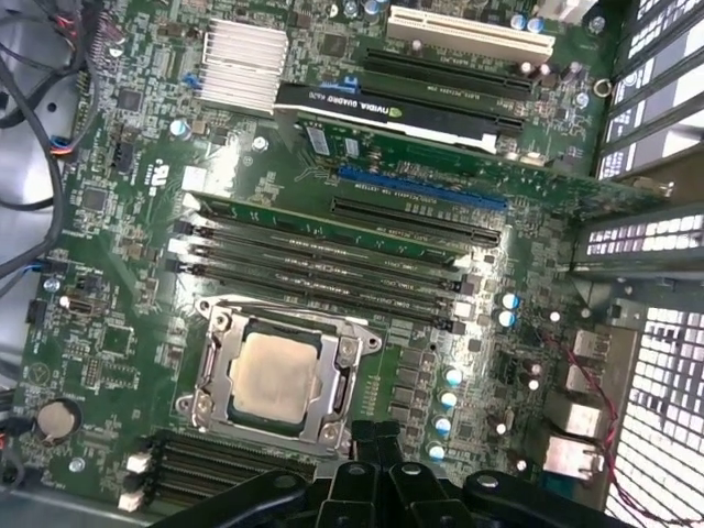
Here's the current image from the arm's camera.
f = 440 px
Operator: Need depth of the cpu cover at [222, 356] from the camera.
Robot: 23.2cm
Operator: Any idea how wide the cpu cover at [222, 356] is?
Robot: 8.2cm
